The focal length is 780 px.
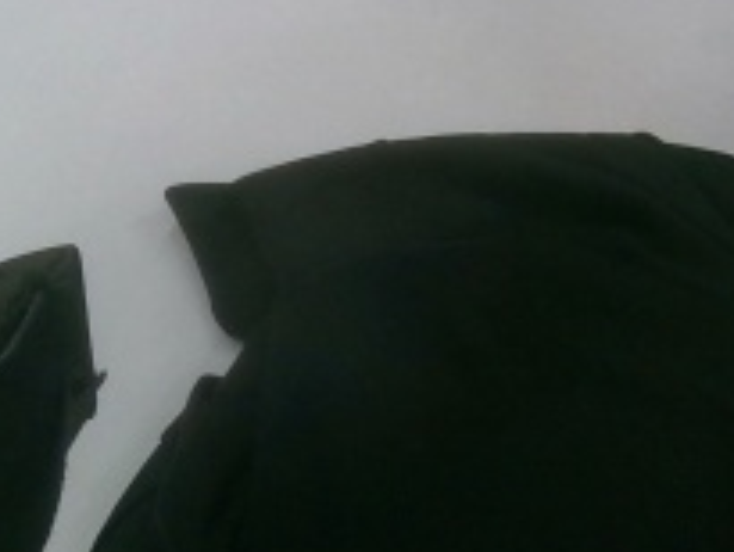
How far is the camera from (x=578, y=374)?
0.602ft

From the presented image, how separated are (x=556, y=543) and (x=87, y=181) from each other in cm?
18.0

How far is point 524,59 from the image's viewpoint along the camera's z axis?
31.4cm

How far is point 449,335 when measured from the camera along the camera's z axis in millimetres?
184

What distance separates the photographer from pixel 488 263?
0.20 meters

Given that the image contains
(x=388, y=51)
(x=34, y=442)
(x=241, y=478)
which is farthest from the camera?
(x=388, y=51)

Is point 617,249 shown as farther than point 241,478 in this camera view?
Yes

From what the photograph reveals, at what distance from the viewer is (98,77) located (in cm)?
28.3

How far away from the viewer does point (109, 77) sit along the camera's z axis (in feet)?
0.93

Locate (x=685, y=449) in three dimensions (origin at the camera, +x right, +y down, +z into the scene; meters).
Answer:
(0.070, 0.038, 0.176)

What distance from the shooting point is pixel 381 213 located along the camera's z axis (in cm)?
21.0

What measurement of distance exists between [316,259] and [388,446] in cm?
5.6

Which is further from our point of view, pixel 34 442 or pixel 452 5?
pixel 452 5

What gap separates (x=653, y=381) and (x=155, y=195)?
0.16 metres

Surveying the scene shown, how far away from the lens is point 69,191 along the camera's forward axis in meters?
0.25

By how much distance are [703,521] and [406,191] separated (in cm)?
10.7

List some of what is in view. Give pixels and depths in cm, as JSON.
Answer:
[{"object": "cloth", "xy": [517, 410], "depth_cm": 17.6}]

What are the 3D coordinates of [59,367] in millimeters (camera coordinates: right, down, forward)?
(-32, 9, 81)
